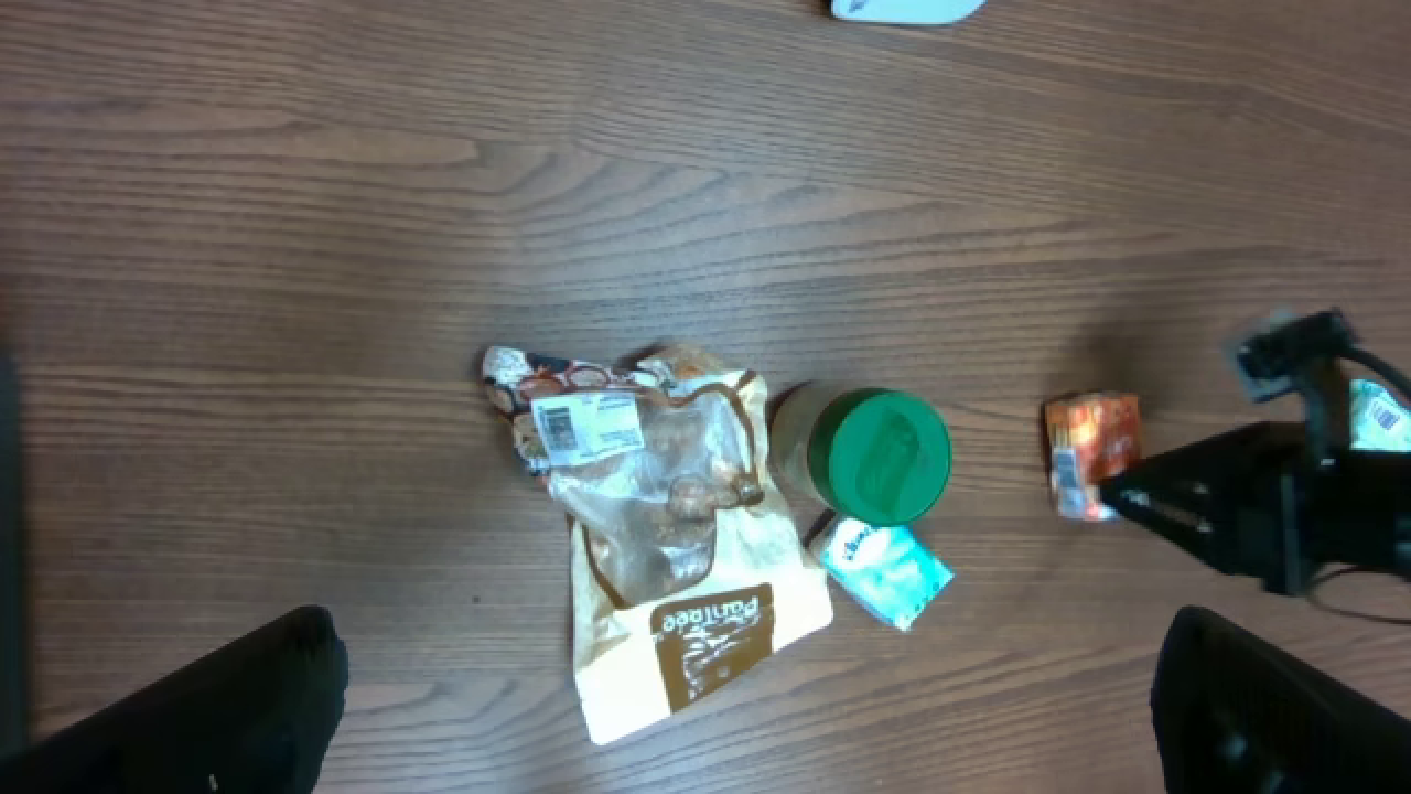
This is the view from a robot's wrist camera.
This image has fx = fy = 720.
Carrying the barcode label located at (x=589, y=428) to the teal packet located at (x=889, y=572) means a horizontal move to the right in the frame.
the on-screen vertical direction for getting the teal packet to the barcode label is up
